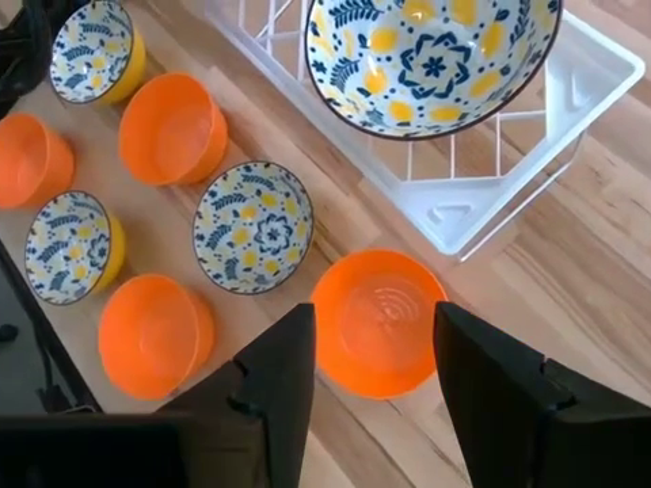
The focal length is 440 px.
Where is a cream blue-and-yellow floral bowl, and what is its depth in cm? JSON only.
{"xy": [255, 216], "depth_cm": 43.7}
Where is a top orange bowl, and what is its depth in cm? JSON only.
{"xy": [379, 292], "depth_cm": 39.9}
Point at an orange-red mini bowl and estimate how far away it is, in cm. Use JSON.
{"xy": [156, 340], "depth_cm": 46.4}
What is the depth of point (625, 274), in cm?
34.0
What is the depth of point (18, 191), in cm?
55.3
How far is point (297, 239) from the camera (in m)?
0.418
